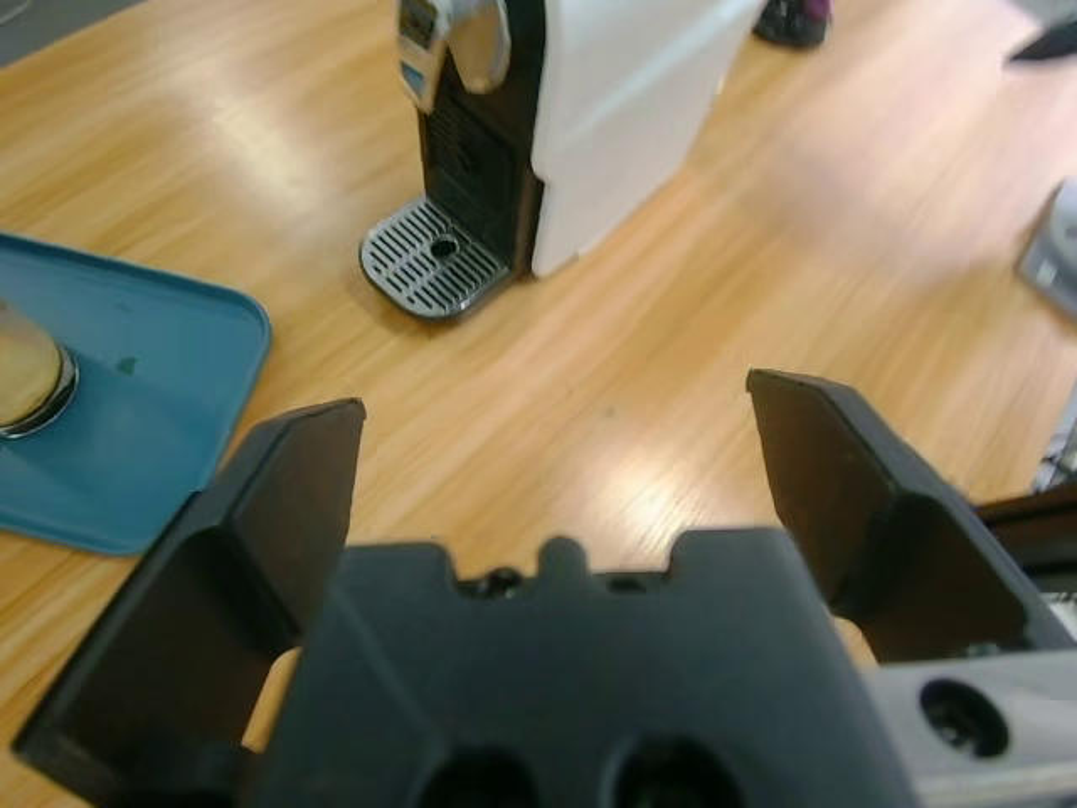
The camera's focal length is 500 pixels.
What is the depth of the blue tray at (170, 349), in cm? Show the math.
True span ≈ 17.5 cm
Opposite edges: (73, 544), (140, 268)
Span in pixels = √((140 - 73)² + (544 - 268)²) = 284 px
Depth = focal length · true span / span in pixels = 500 · 17.5 / 284 = 30.8 cm
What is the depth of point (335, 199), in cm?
36.6
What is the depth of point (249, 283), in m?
0.335
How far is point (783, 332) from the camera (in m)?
0.393
